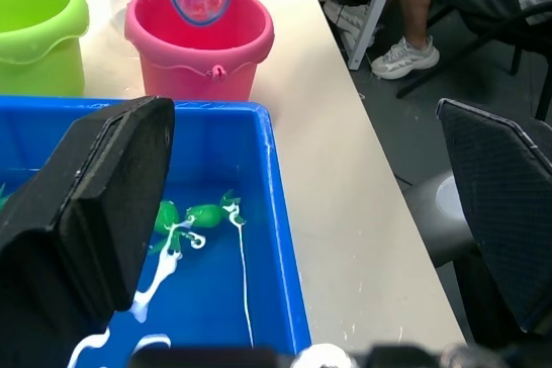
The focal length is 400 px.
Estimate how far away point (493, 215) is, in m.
0.077
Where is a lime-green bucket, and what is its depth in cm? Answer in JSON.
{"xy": [15, 33], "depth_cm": 24.4}
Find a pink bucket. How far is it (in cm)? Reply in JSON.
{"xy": [190, 62], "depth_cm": 25.4}
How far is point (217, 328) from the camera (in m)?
0.218
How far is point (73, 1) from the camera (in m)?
0.285
